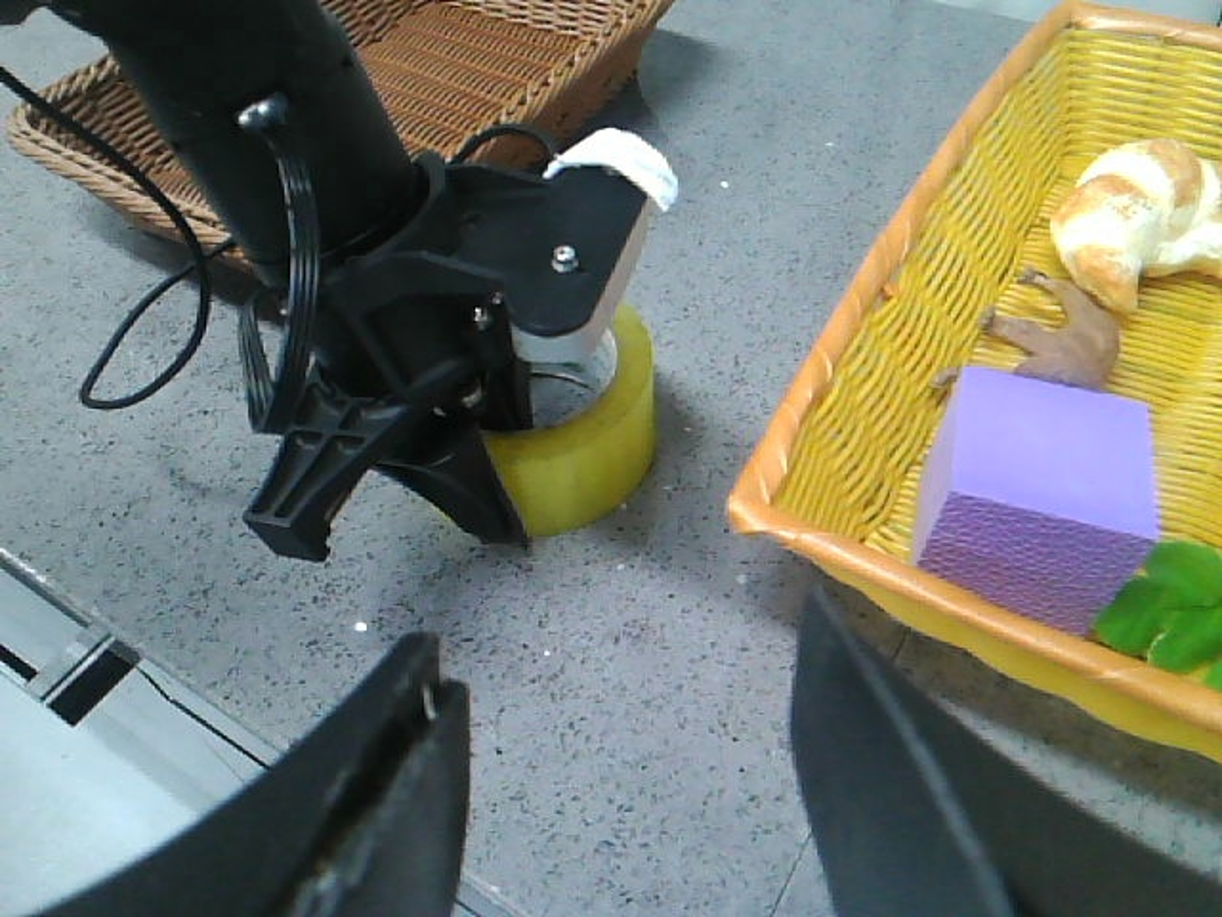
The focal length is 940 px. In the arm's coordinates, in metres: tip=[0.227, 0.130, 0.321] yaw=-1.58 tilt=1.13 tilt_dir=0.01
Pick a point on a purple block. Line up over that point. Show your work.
Purple block: pixel (1041, 497)
Going straight down, the gripper lands: below the image
Gap right in the image ≈ 0.123 m
Gap up in the image ≈ 0.128 m
Image right, in the arm's axes = (cos(yaw), sin(yaw)) = (cos(-1.58), sin(-1.58)) = (-0.009, -1.000)
Image up, in the arm's axes = (-sin(yaw), cos(yaw)) = (1.000, -0.009)
Move = gap right * image right + gap up * image up = 0.123 * (-0.009, -1.000) + 0.128 * (1.000, -0.009) = (0.127, -0.124) m
New position = tip + move = (0.227, 0.130) + (0.127, -0.124) = (0.354, 0.006) m
Distance to move = sqrt(0.127^2 + (-0.124)^2) = 0.177 m
Already lined up (within 0.02 m)? 0.177 >= 0.02, so no
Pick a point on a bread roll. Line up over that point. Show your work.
Bread roll: pixel (1137, 211)
Going straight down, the gripper lands: below the image
Gap right in the image ≈ 0.223 m
Gap up in the image ≈ 0.299 m
Image right, in the arm's axes = (cos(yaw), sin(yaw)) = (cos(-1.58), sin(-1.58)) = (-0.009, -1.000)
Image up, in the arm's axes = (-sin(yaw), cos(yaw)) = (1.000, -0.009)
Move = gap right * image right + gap up * image up = 0.223 * (-0.009, -1.000) + 0.299 * (1.000, -0.009) = (0.297, -0.226) m
New position = tip + move = (0.227, 0.130) + (0.297, -0.226) = (0.524, -0.096) m
Distance to move = sqrt(0.297^2 + (-0.226)^2) = 0.373 m
Already lined up (within 0.02 m)? 0.373 >= 0.02, so no
